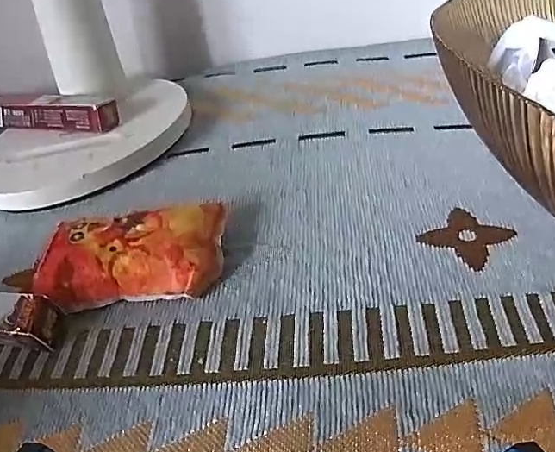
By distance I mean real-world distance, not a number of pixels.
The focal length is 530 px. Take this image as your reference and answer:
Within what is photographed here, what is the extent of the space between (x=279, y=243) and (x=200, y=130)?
5.36 inches

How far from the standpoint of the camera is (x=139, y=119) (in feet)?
1.087

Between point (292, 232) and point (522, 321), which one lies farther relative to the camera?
point (292, 232)

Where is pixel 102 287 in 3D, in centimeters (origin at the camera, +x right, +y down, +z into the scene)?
(-7.2, 2.4, 21.1)

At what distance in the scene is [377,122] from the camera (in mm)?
313

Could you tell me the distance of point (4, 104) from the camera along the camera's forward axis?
37.1 centimetres

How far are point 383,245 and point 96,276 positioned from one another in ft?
0.395

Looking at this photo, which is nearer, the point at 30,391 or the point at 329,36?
the point at 30,391

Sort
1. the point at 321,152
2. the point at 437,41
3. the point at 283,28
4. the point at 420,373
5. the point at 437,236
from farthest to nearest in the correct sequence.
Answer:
1. the point at 283,28
2. the point at 321,152
3. the point at 437,236
4. the point at 437,41
5. the point at 420,373

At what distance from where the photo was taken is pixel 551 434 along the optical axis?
14.0 centimetres

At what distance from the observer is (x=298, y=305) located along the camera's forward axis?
0.661 ft

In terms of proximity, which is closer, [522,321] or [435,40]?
[522,321]

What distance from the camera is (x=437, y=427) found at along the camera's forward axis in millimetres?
150

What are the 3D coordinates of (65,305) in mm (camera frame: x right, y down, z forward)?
(-89, 32, 211)

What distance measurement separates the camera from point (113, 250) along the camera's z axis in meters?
0.214

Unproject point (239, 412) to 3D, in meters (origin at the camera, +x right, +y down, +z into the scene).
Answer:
(-0.012, 0.060, 0.165)

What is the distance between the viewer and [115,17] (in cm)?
40.5

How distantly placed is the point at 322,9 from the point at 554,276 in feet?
0.964

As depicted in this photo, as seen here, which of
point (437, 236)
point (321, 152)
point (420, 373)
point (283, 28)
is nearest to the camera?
point (420, 373)

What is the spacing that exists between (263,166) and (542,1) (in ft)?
0.684

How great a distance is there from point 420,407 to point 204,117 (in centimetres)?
25.3

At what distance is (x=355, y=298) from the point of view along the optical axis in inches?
7.87

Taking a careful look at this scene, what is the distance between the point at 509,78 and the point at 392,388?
0.176 metres
